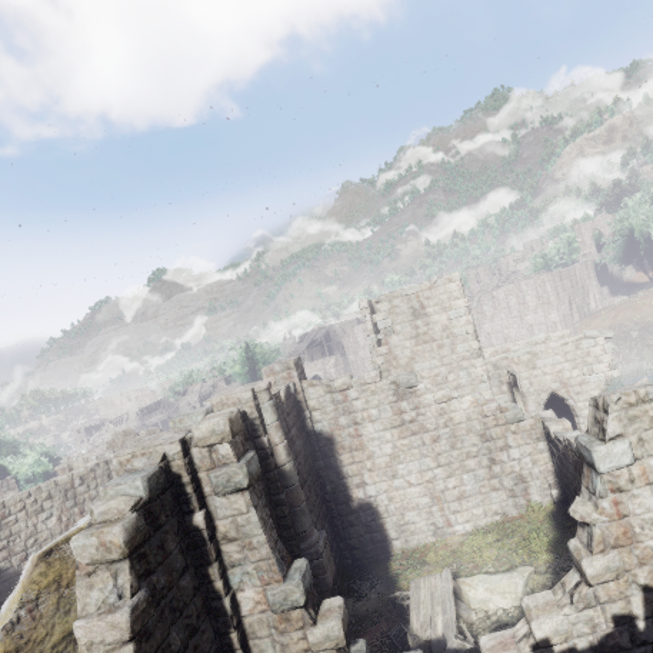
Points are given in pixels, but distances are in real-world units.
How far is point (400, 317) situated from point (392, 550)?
10.3 m

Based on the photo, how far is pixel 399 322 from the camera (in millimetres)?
22144

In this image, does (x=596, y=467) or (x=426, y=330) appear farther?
(x=426, y=330)

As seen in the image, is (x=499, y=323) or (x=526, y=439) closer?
(x=526, y=439)

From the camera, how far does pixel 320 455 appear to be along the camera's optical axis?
58.0 ft

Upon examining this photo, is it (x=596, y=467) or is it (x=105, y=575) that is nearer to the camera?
(x=105, y=575)

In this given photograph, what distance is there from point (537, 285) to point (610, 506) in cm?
4128

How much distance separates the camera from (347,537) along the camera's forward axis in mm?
17879

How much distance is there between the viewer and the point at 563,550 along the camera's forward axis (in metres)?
13.7

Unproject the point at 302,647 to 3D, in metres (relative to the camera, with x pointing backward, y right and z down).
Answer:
(-8.62, -0.40, 6.05)

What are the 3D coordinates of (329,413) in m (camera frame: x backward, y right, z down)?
(-17.81, 0.23, 3.43)

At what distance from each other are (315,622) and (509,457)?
10.9 metres

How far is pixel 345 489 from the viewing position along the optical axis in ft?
58.4

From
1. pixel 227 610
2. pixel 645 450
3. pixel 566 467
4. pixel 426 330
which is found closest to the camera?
pixel 645 450

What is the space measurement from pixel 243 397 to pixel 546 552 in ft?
35.0

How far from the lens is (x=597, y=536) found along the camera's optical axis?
769 cm

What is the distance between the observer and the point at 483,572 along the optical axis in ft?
46.8

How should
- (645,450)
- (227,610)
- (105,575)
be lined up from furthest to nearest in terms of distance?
(227,610) > (645,450) > (105,575)

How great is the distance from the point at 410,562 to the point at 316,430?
597 cm

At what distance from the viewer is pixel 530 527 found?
14471 millimetres

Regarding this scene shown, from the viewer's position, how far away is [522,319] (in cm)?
4674

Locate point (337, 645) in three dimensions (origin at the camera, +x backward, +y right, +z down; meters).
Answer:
(-8.48, 0.26, 5.96)

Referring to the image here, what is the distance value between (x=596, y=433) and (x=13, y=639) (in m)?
15.3
